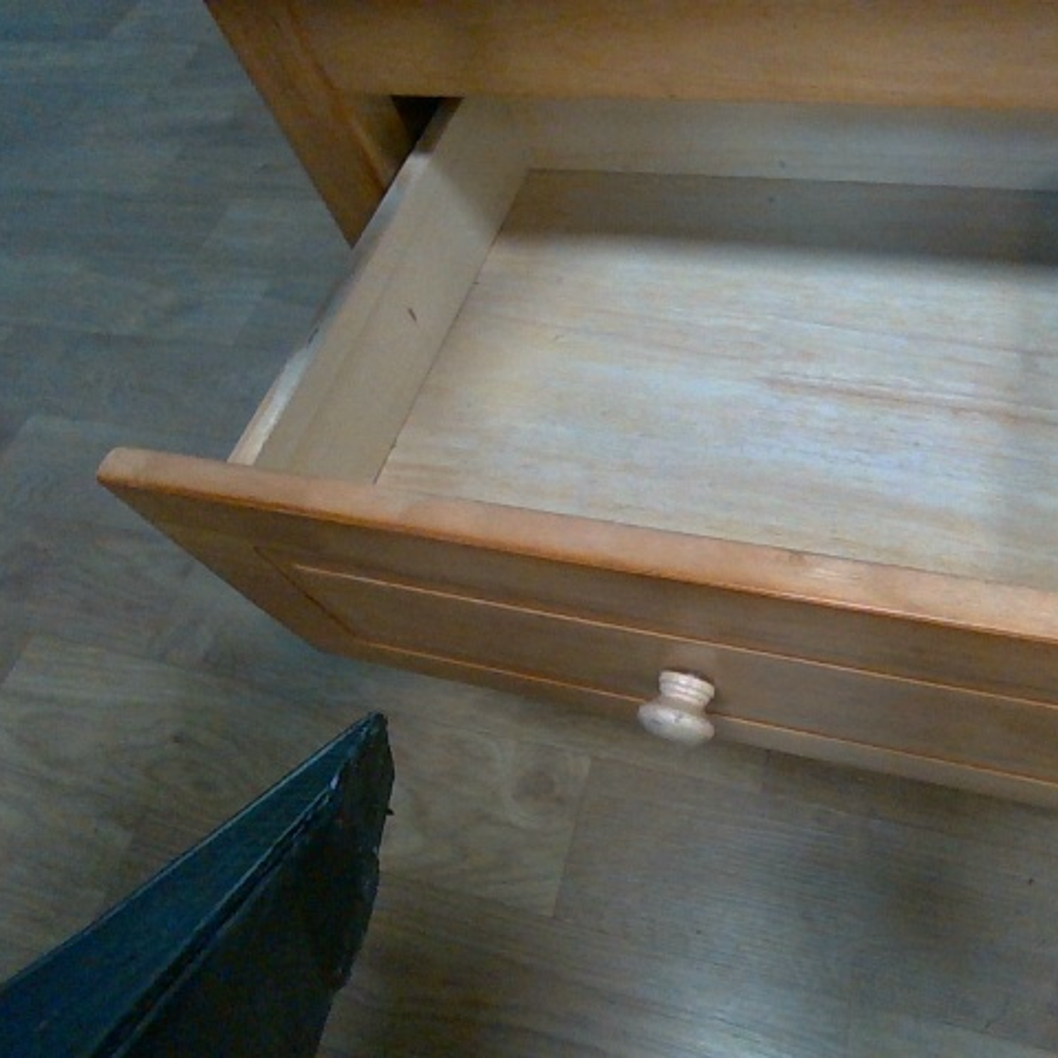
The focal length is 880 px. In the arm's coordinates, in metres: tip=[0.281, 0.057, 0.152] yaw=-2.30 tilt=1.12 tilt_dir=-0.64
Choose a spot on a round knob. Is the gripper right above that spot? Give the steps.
Round knob: pixel (677, 706)
Where the gripper would land: (818, 1045)
Error right in the image ≈ -0.031 m
Error up in the image ≈ 0.073 m
Image right, in the arm's axes = (cos(yaw), sin(yaw)) = (cos(-2.30), sin(-2.30)) = (-0.666, -0.746)
Image up, in the arm's axes = (-sin(yaw), cos(yaw)) = (0.746, -0.666)
Move = error right × image right + error up × image up = -0.031 × (-0.666, -0.746) + 0.073 × (0.746, -0.666) = (0.075, -0.025) m
Goal = tip + move = (0.281, 0.057) + (0.075, -0.025) = (0.356, 0.032) m
Length of the move = √(0.075² + (-0.025)²) = 0.079 m
Lined up (within 0.02 m)? 0.079 ≥ 0.02, so no
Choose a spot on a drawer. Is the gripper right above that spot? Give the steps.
Drawer: pixel (794, 422)
Where the gripper would land: (818, 1045)
Error right in the image ≈ 0.013 m (as if seen from straight overhead; perspective puts the point's pixel left of the landing spot)
Error up in the image ≈ 0.209 m
Image right, in the arm's axes = (cos(yaw), sin(yaw)) = (cos(-2.30), sin(-2.30)) = (-0.666, -0.746)
Image up, in the arm's axes = (-sin(yaw), cos(yaw)) = (0.746, -0.666)
Move = error right × image right + error up × image up = 0.013 × (-0.666, -0.746) + 0.209 × (0.746, -0.666) = (0.147, -0.149) m
Goal = tip + move = (0.281, 0.057) + (0.147, -0.149) = (0.428, -0.092) m
Length of the move = √(0.147² + (-0.149)²) = 0.209 m
Lined up (within 0.02 m)? 0.209 ≥ 0.02, so no
